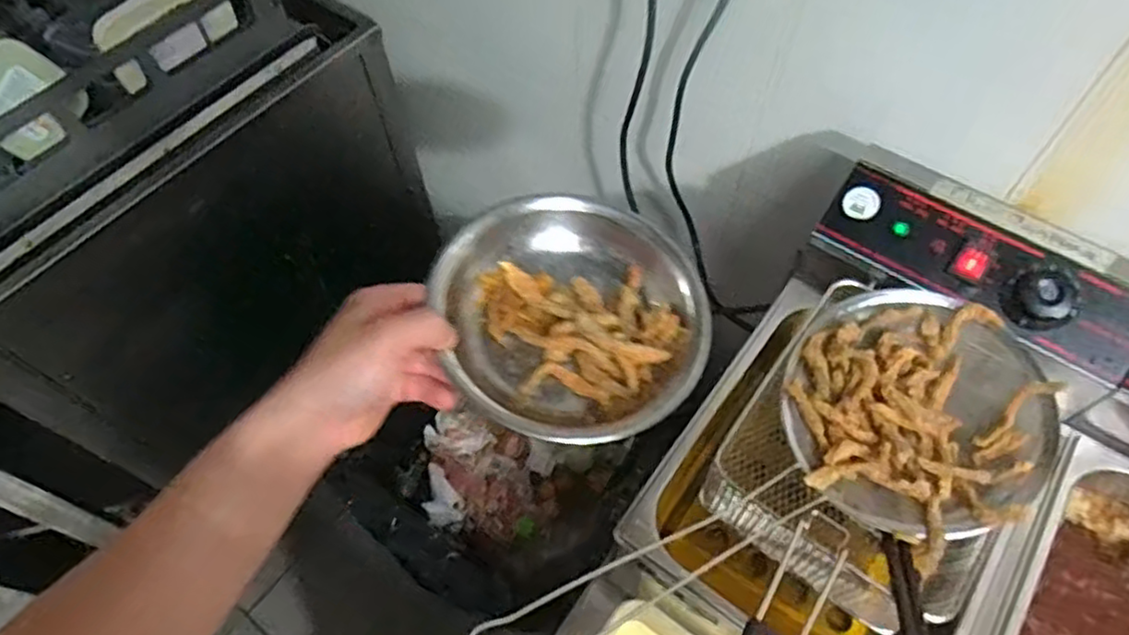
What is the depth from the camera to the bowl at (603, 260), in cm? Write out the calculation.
Opposite edges: (427, 304), (707, 304)
Actual size across the view ~ 18.2 cm
Size in the image = 707 - 427 = 280 px
Focal length ~ 680 px
Depth = focal length * actual size / size in the image = 680 * 18.2 / 280 = 44.2 cm
